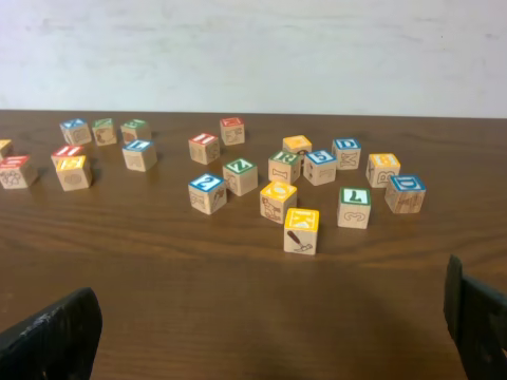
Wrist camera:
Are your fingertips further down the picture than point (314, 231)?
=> yes
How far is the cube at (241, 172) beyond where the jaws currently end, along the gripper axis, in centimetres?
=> 29.0
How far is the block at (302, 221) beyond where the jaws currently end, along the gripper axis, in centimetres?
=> 20.5
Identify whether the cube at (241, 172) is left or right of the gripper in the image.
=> left
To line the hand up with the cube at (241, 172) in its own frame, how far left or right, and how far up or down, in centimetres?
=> left by 2.9, down by 7.4
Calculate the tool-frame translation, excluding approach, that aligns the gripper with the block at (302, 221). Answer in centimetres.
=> right by 3.4, down by 8.8
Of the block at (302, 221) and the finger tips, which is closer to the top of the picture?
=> the block at (302, 221)
